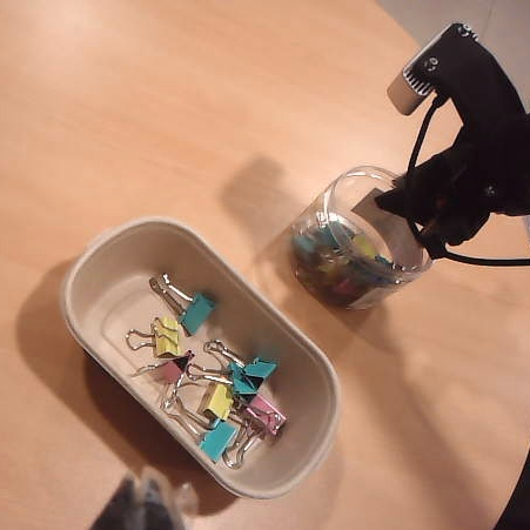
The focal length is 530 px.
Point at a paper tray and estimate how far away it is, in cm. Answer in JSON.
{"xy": [108, 296], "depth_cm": 37.0}
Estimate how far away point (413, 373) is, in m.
0.439
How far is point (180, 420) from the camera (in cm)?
35.0
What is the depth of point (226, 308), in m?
0.378
